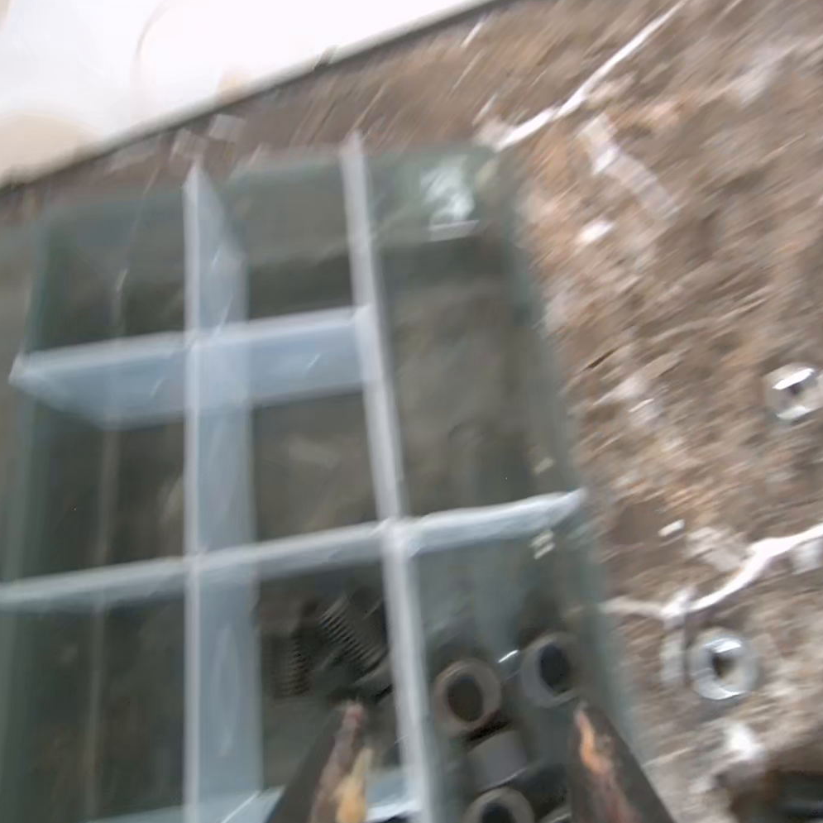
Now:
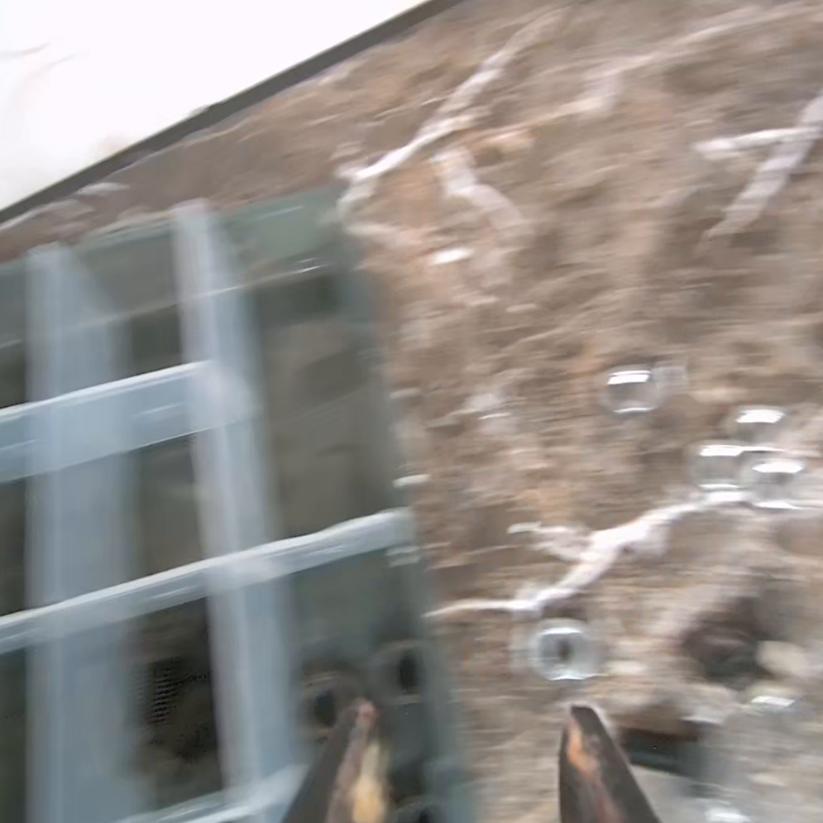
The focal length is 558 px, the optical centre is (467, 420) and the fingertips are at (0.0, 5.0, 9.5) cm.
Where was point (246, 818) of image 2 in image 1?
[415, 814]
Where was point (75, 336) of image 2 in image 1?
[212, 272]
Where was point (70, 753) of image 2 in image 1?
[206, 720]
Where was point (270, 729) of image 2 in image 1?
[424, 718]
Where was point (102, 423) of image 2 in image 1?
[238, 368]
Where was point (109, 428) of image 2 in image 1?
[244, 374]
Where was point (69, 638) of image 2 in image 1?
[207, 594]
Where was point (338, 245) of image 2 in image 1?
[496, 205]
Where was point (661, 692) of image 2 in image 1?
out of view
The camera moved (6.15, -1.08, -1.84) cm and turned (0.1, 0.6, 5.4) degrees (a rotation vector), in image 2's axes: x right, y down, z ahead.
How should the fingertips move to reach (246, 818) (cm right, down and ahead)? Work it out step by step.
Match in image 1: (415, 814)
Lens distortion: small
With the camera's turn undone = (415, 814) rotated by (-0.1, -0.6, -5.4) degrees = (446, 819)
Disparity in x = 446 - 246 = 200 px
Pixels from centre = 446 - 467 = -21 px
Depth = (focal length × move right - pixels from centre × move ahead) / disparity = (558 × 6.15 - (-21) × (-1.84)) / 200 = (3431.7 - 38.64) / 200 = 3393.06 / 200 = 17.0 cm
Right of the camera ≈ -6.7 cm
Down from the camera ≈ 11.4 cm
From the fingertips = (right, down, depth) - fingertips = (-6.7, 11.4, 17.0) - (0.0, 5.0, 9.5) = (-6.7, 6.4, 7.5) cm
Between the fingers? no
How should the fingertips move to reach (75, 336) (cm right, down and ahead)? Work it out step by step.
Match in image 1: (212, 272)
Lens distortion: small
With the camera's turn undone = (212, 272) rotated by (-0.1, -0.6, -5.4) degrees = (192, 297)
Disparity in x = 192 - 75 = 117 px
Pixels from centre = 192 - 467 = -275 px
Depth = (focal length × move right - pixels from centre × move ahead) / disparity = (558 × 6.15 - (-275) × (-1.84)) / 117 = (3431.7 - 506) / 117 = 2925.7 / 117 = 25.0 cm
Right of the camera ≈ -17.6 cm
Down from the camera ≈ -3.6 cm
From the fingertips = (right, down, depth) - fingertips = (-17.6, -3.6, 25.0) - (0.0, 5.0, 9.5) = (-17.6, -8.6, 15.5) cm
Between the fingers? no
